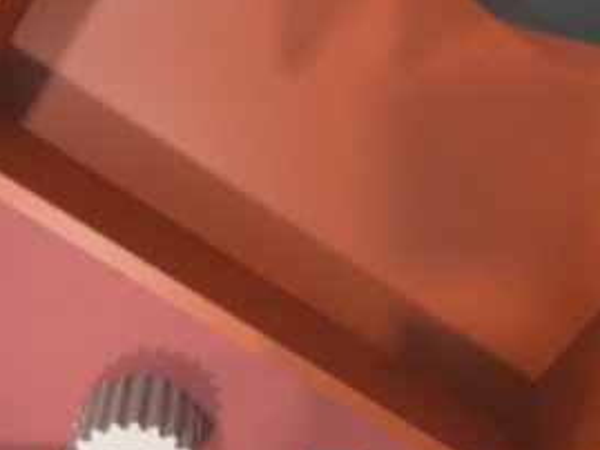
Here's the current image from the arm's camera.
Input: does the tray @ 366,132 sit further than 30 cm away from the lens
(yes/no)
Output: no
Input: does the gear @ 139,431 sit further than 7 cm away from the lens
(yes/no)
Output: yes
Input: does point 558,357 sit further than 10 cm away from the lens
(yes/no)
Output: yes
